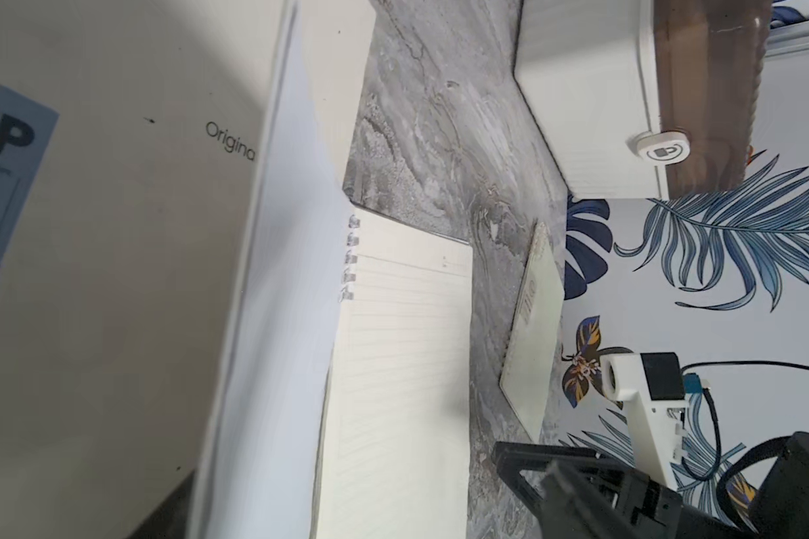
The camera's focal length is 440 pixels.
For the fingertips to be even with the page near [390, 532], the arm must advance 11.8 cm.
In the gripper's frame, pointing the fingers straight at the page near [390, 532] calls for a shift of 0.1 cm right and 20.6 cm down.
